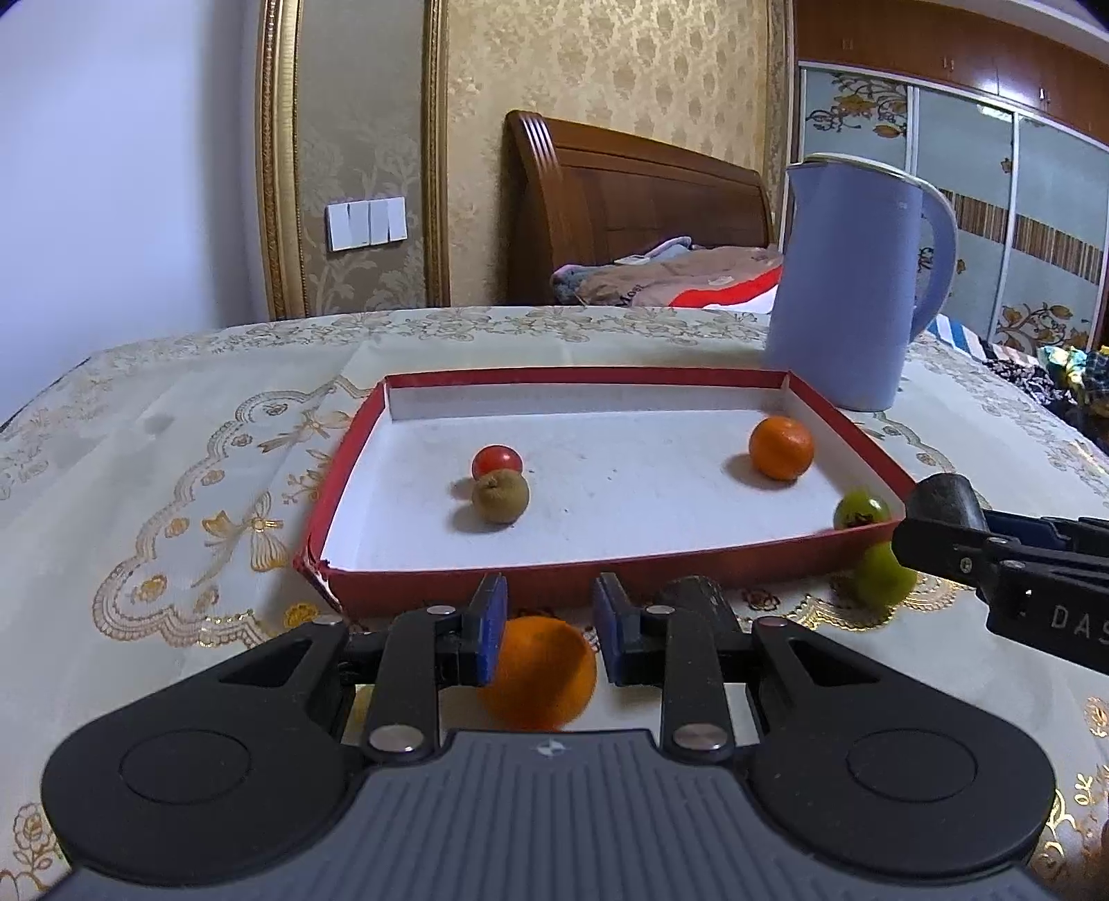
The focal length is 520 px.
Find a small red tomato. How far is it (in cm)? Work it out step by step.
Position in the image: (491, 458)
Endpoints: (472, 464), (519, 456)
Apparent span = sqrt((519 - 472)^2 + (464 - 456)^2) = 48 px
Physical span ≈ 2.6 cm
Depth = focal length * physical span / apparent span = 520 * 2.6 / 48 = 28.2 cm
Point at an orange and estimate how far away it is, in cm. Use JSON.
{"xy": [780, 445], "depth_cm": 30.0}
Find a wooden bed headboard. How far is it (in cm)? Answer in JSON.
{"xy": [606, 195], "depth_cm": 132.4}
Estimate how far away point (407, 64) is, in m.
0.79
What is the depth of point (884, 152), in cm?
246.6
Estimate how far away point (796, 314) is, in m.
0.44
